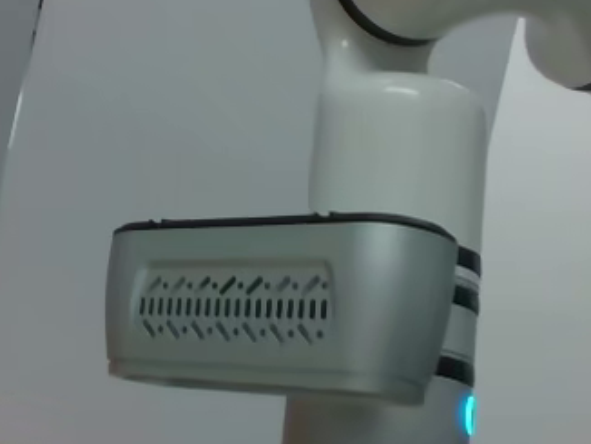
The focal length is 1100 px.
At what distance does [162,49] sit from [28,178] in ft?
0.526

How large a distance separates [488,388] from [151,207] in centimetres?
181.2

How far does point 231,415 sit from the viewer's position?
0.928m

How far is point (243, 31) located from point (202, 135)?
94mm

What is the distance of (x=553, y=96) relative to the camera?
101.91 inches

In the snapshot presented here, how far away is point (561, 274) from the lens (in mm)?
2594

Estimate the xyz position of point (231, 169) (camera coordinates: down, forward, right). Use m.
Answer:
(-0.045, 0.937, -0.054)

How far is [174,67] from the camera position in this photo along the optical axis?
0.940 metres

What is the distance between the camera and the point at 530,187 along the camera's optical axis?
8.522ft

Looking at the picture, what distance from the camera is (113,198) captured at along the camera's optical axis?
93.7 centimetres

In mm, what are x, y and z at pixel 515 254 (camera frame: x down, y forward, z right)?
(76, 2605, 500)

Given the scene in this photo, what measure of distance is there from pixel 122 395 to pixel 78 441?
55mm

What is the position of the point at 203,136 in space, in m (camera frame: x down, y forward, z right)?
(-0.073, 0.938, -0.078)

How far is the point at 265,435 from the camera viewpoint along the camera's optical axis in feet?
3.043

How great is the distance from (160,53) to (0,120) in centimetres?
14.7

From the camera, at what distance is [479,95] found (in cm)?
93.9

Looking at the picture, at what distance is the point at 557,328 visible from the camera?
259.8cm

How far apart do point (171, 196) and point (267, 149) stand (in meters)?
0.091
